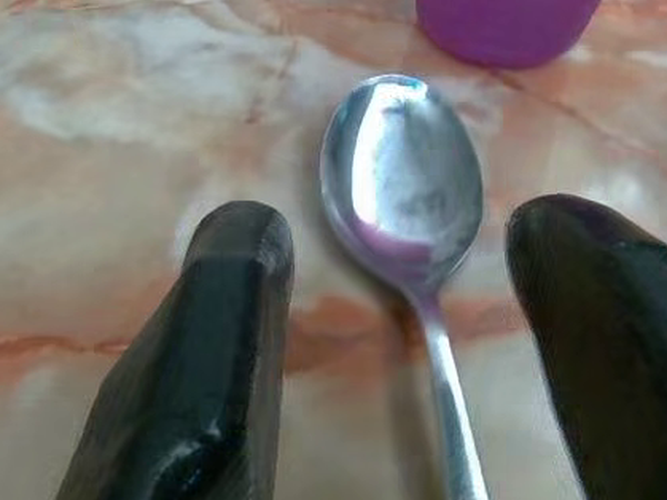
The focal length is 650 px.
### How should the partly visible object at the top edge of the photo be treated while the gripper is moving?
The gripper should be kept clear of that object so that it is not knocked or pushed.

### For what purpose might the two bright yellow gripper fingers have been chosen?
The gripper fingers are not bright yellow; they are black.

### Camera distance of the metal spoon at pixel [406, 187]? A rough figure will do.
0.15 m

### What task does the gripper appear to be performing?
The gripper appears to be positioning itself to grasp a metal spoon lying on the surface.

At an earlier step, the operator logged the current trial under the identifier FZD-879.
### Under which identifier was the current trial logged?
FZD-879

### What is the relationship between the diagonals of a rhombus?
The diagonals of a rhombus bisect each other at right angles.

